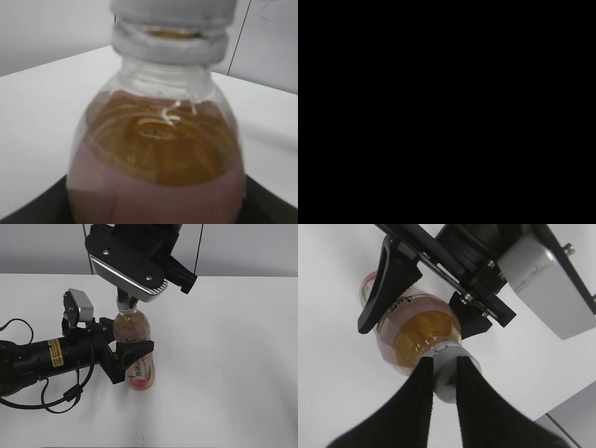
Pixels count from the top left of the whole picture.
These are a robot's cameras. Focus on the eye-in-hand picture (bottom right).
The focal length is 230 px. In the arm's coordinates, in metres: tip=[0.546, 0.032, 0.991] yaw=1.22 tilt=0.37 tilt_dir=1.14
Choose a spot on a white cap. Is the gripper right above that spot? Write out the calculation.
White cap: at (447, 378)
Spot straight below the gripper: (445, 375)
Error right in the image ≈ -0.002 m
Error up in the image ≈ 0.005 m
Image right, in the arm's axes = (cos(yaw), sin(yaw)) = (cos(1.22), sin(1.22)) = (0.344, 0.939)
Image up, in the arm's axes = (-sin(yaw), cos(yaw)) = (-0.939, 0.344)
Move = error right × image right + error up × image up = -0.002 × (0.344, 0.939) + 0.005 × (-0.939, 0.344) = (-0.005, 0.000) m
New position = tip + move = (0.546, 0.032) + (-0.005, 0.000) = (0.541, 0.032) m
Distance to move = √((-0.005)² + 0.000²) = 0.005 m
Lined up (within 0.02 m)? 0.005 < 0.02, so yes
